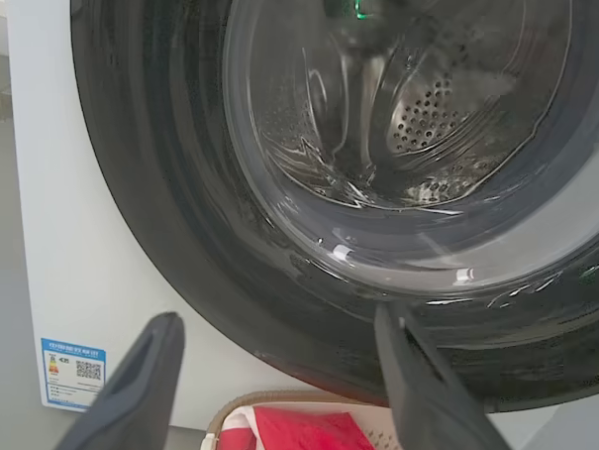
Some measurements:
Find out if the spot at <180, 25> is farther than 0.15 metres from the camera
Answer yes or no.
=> yes
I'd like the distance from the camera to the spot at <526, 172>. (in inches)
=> Roughly 15.9 inches.
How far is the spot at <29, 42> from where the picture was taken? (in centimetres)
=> 32.5 centimetres, roughly.
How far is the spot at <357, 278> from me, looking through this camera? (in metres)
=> 0.399 metres or so.
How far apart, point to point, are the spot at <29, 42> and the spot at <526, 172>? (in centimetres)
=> My estimate is 39.0 centimetres.
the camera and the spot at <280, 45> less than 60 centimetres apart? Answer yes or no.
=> yes
